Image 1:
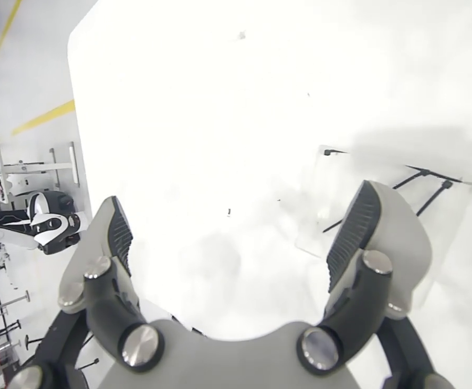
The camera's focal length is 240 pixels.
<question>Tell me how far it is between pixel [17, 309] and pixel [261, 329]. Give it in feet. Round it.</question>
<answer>~23 feet</answer>
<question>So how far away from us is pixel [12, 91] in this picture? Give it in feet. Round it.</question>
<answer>~11 feet</answer>
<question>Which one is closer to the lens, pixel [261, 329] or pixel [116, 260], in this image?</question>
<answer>pixel [116, 260]</answer>
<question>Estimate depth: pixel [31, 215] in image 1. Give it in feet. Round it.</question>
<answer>~8 feet</answer>
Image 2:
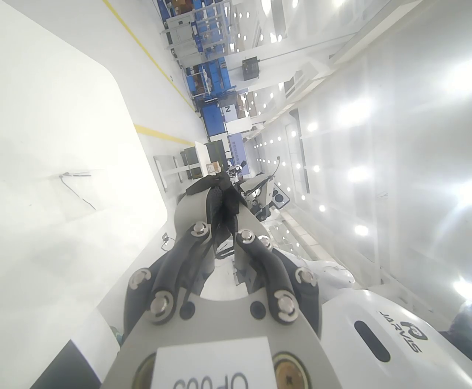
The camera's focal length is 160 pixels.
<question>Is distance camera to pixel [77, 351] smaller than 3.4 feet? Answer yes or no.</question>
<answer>yes</answer>
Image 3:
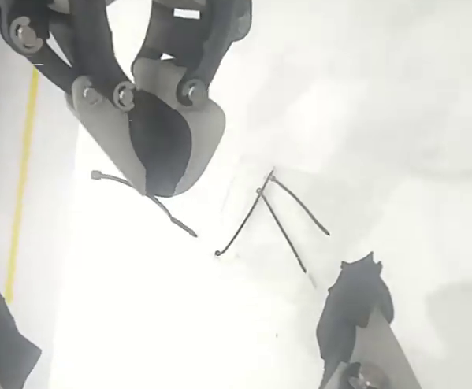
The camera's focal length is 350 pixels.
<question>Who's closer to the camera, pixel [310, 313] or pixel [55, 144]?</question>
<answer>pixel [310, 313]</answer>
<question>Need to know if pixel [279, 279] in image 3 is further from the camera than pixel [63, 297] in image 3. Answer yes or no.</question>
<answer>no</answer>
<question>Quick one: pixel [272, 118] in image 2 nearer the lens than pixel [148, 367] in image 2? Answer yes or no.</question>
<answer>no</answer>
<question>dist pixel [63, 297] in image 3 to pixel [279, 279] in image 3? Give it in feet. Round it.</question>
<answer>~1 foot</answer>
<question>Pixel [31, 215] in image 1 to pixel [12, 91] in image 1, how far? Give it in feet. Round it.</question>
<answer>~7 feet</answer>
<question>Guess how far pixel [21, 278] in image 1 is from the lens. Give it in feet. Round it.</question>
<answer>~15 feet</answer>
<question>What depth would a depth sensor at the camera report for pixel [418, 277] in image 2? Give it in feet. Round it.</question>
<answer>~11 feet</answer>
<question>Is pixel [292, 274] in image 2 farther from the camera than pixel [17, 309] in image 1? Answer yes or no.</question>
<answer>no</answer>
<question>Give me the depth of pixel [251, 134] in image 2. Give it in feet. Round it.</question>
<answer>~21 feet</answer>
